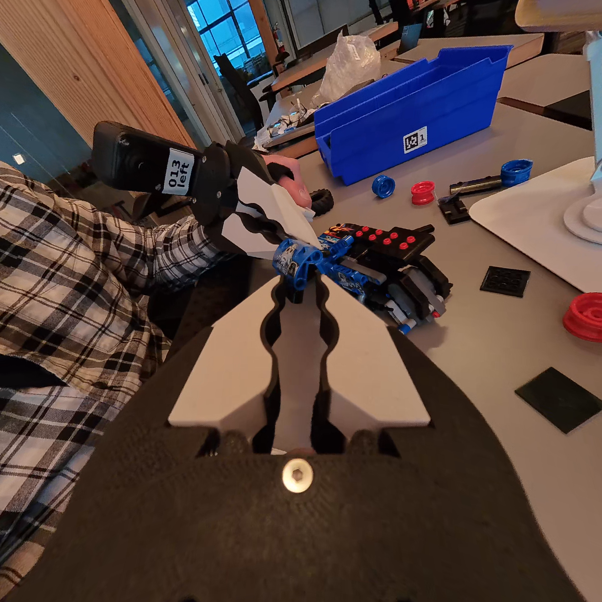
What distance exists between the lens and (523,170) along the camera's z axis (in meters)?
0.31

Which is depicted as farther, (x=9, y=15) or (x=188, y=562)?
(x=9, y=15)

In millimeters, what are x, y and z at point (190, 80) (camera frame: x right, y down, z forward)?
(-1743, -3483, 3994)

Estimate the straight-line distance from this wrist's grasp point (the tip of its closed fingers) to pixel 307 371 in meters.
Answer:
0.13

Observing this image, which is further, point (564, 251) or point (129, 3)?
point (129, 3)

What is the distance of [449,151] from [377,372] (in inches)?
20.44

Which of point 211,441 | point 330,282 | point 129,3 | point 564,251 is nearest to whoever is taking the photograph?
point 211,441

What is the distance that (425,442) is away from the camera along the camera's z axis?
0.06 m

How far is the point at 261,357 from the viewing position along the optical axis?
8.0 cm

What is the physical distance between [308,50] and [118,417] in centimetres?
587.9

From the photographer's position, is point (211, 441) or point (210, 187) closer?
point (211, 441)

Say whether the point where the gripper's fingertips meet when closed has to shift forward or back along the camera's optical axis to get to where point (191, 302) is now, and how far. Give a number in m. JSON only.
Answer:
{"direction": "forward", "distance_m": 0.229}

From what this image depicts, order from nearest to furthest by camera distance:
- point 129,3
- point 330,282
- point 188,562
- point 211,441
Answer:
point 188,562 < point 211,441 < point 330,282 < point 129,3

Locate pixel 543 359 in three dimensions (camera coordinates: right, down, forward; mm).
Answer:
(180, 43, 187)

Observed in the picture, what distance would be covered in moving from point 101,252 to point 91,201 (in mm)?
3400

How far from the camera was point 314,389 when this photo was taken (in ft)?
0.78

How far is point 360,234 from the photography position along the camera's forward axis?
0.23 meters

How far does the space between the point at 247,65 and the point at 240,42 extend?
494 mm

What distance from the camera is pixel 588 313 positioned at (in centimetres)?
18.4

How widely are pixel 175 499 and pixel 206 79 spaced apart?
604.7cm

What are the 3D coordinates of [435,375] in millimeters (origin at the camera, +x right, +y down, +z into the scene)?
(40, 22, 75)

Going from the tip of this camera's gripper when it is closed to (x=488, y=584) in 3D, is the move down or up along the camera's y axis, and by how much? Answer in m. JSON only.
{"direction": "down", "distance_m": 0.057}

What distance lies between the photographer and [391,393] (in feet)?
0.23

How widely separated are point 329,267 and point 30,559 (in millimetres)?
339

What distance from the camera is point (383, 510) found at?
4.5cm

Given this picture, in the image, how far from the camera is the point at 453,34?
3479 millimetres

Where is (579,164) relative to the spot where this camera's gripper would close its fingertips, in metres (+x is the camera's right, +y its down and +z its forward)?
(0.330, -0.148, 0.148)
